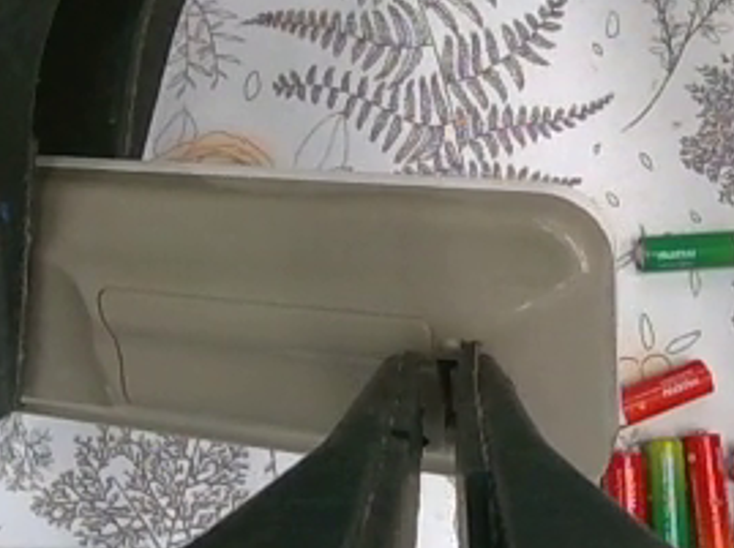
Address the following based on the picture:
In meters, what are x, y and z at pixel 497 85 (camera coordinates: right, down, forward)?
(0.039, -0.056, 0.314)

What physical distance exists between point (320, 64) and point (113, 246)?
0.535 ft

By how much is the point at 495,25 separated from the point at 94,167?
175 millimetres

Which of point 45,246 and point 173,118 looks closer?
point 45,246

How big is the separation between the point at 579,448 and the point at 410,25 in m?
0.194

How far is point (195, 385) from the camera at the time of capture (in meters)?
0.171

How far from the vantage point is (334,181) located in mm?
157

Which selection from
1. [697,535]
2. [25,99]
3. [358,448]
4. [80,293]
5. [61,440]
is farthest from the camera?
[61,440]

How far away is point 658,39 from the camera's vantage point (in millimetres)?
314

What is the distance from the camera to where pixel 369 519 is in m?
0.092

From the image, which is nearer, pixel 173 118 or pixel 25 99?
pixel 25 99

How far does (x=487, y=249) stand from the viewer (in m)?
0.145

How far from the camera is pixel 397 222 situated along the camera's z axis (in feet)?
0.491

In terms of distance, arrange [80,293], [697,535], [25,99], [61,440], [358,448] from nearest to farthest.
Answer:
[358,448], [25,99], [80,293], [697,535], [61,440]

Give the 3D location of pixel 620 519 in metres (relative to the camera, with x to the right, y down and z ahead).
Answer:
(0.021, 0.020, 0.089)

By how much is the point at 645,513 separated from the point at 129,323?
0.167 metres

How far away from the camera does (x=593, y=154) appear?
308 mm

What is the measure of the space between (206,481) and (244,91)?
0.368 ft

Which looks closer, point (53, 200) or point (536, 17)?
point (53, 200)

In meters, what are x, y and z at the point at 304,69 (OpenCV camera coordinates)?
(-0.018, -0.061, 0.318)

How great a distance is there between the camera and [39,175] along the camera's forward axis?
17.5 centimetres

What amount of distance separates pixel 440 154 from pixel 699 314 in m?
0.087

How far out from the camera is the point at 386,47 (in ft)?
1.044
